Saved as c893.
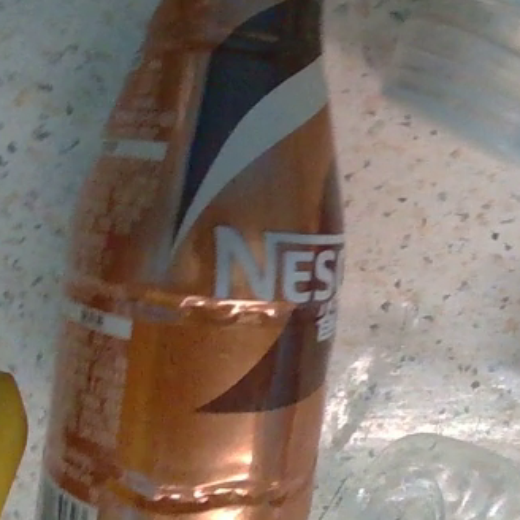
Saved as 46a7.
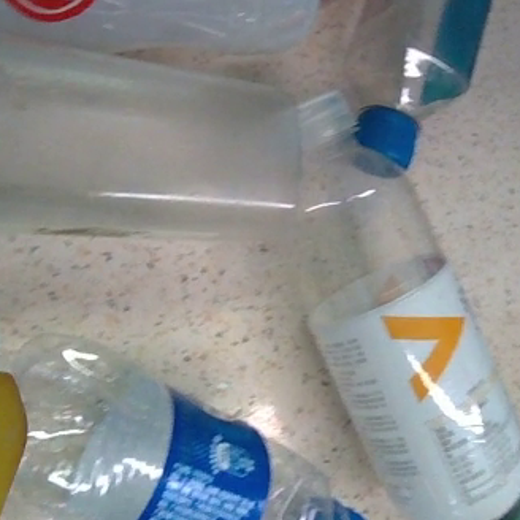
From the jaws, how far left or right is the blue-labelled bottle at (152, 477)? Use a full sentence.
Laterally, the blue-labelled bottle at (152, 477) lies away from the gripper tips by 0.050 metres to the left.
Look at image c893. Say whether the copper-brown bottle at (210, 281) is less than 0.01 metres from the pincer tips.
No.
